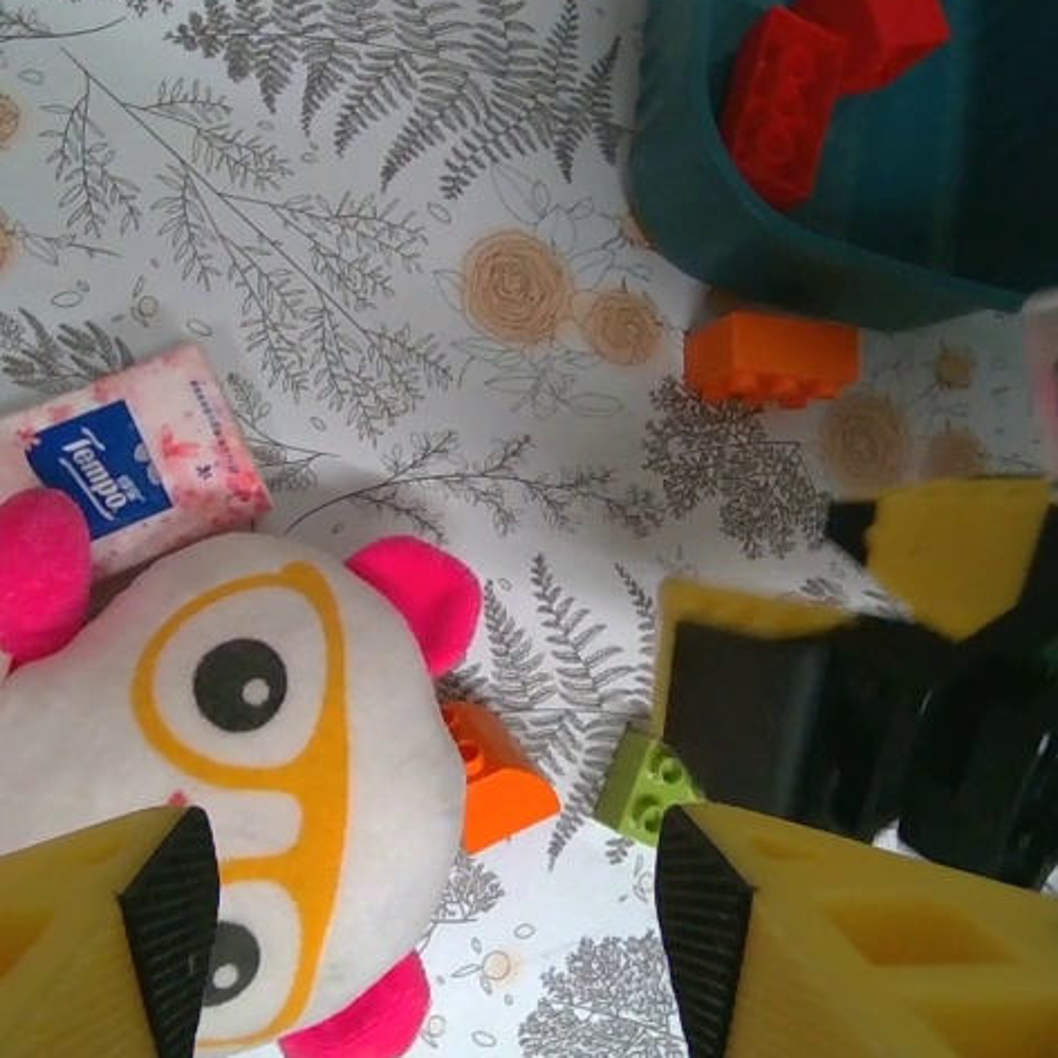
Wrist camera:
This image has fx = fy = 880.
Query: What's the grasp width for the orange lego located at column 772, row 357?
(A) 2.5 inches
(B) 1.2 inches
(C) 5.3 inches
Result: B
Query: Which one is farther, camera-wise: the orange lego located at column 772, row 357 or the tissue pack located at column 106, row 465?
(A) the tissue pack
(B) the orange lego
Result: B
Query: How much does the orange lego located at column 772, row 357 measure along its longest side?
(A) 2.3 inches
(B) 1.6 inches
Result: A
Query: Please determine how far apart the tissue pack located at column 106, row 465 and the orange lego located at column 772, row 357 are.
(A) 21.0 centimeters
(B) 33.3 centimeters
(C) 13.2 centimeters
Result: A
